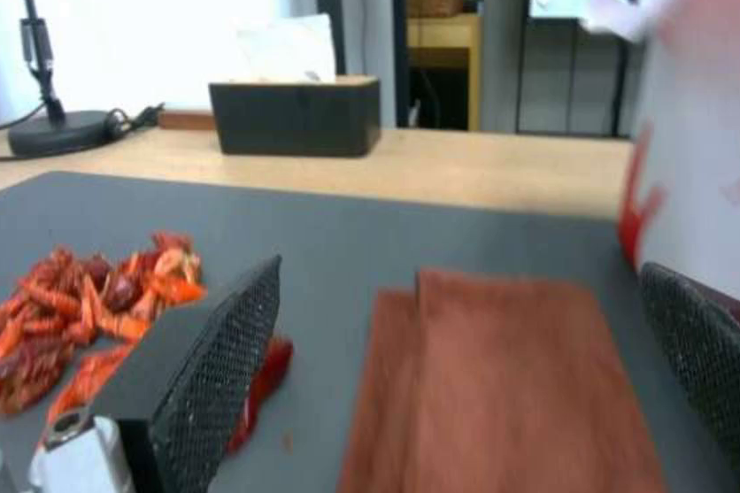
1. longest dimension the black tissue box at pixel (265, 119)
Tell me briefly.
Roughly 9 inches.
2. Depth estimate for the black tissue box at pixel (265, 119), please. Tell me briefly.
Depth: 24 inches.
